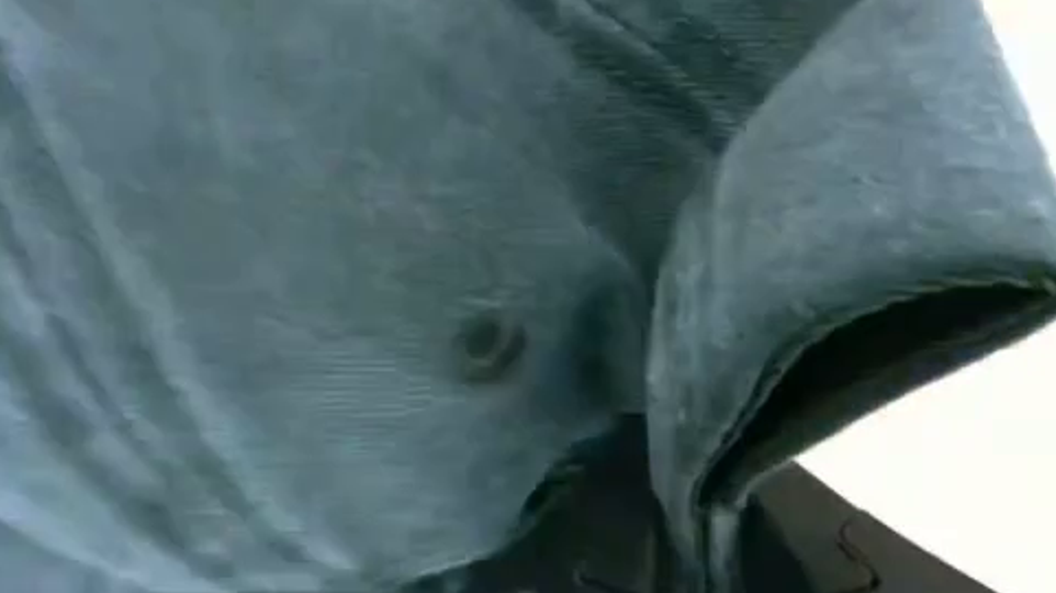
[request] teleop here, will the top button near (490,337) fit between the pads at 21 mm open?
[reply] Yes.
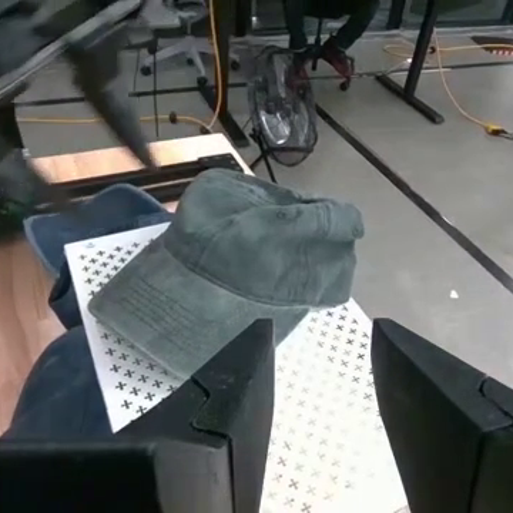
[request] teleop here, will the hat near (250,261) fit between the pads at 300 mm open?
[reply] Yes.
